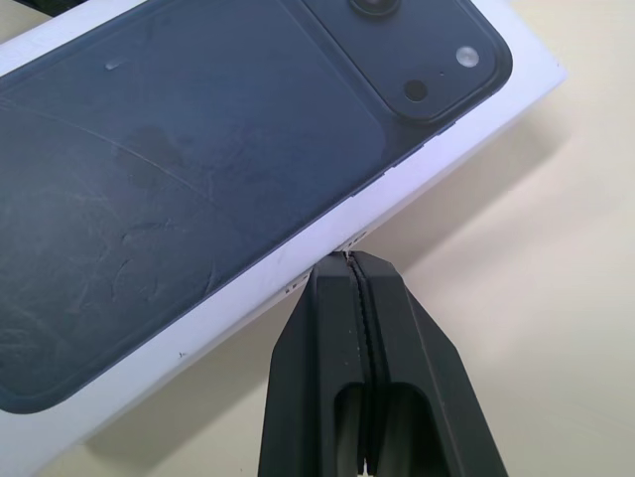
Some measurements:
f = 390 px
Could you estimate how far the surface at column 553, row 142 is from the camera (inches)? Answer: 5.4 inches
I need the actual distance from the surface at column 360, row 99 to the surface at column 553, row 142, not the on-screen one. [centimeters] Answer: 8.2 centimeters
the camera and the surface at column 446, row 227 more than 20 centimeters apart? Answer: no
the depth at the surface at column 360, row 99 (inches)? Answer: 3.9 inches
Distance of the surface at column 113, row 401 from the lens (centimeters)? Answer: 8.3 centimeters
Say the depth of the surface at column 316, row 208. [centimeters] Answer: 9.4 centimeters
